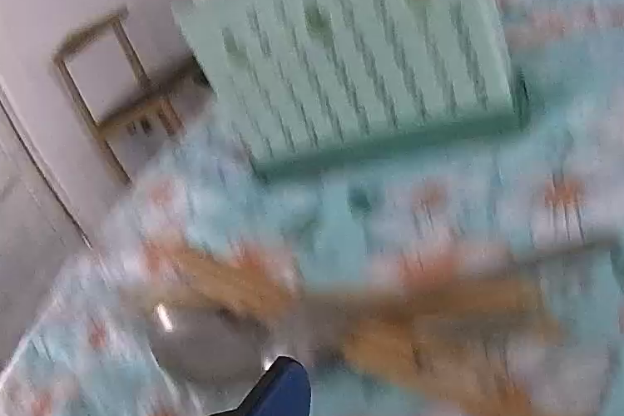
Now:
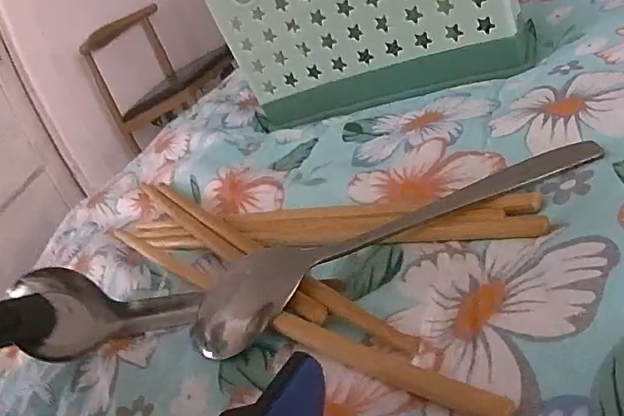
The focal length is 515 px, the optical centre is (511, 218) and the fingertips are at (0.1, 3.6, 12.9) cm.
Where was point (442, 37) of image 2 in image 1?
[440, 111]
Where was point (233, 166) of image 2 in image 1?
[243, 235]
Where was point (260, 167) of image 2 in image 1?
[272, 239]
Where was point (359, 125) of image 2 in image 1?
[363, 196]
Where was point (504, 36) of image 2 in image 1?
[500, 110]
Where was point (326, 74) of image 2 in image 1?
[326, 141]
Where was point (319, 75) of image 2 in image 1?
[319, 142]
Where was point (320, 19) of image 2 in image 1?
[318, 86]
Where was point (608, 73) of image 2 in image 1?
[602, 156]
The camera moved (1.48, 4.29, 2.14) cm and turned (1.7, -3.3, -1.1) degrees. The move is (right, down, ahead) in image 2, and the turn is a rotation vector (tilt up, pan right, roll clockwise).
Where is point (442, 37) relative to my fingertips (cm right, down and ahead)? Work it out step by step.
Same point in image 1: (440, 111)
Lens distortion: small
Corrected for the turn = (440, 111) rotated by (-1.7, 3.3, 1.1) degrees = (472, 126)
Disparity in y = 126 - 37 = 89 px
Pixels from centre = 126 - 218 = -92 px
Depth = (focal length * move down - pixels from centre * move ahead) / disparity = (515 * 4.29 - (-92) * 2.14) / 89 = (2209.35 - (-196.88)) / 89 = 2406.23 / 89 = 27.0 cm
Right of the camera ~ -3.9 cm
Down from the camera ~ -10.0 cm
From the fingertips = (right, down, depth) - fingertips = (-3.9, -10.0, 27.0) - (0.1, 3.6, 12.9) = (-4.0, -13.6, 14.1) cm
Would closing now pinch that exact spot? no
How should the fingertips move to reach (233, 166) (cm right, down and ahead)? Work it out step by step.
Same point in image 1: (243, 235)
Lens distortion: too large to triangulate
Depth by eye ~ 25.6 cm
Right of the camera ~ -15.5 cm
Down from the camera ~ -2.9 cm
From the fingertips = (right, down, depth) - fingertips = (-15.5, -2.9, 25.6) - (0.1, 3.6, 12.9) = (-15.6, -6.5, 12.7) cm
Would closing now pinch that exact spot? no
